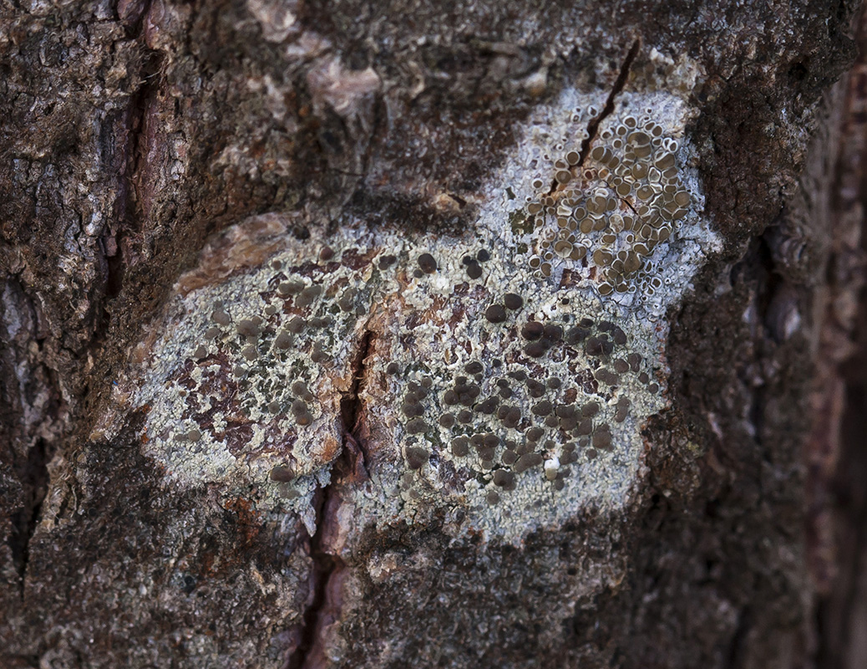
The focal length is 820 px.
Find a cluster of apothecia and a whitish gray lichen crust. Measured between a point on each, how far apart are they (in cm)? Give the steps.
Cluster of apothecia: pixel (610, 208), depth ≈ 3.4 cm
Whitish gray lichen crust: pixel (448, 341), depth ≈ 3.4 cm
Offset across the image ≈ 0.9 cm
Depth offset = 3.4 − 3.4 = 0.0 cm
Total distance = √(offset across the image² + depth offset²) = √(0.9² + 0.0²) = 0.9 cm
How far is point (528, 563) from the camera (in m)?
0.037
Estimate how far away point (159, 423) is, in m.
0.034
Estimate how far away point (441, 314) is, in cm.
3.4
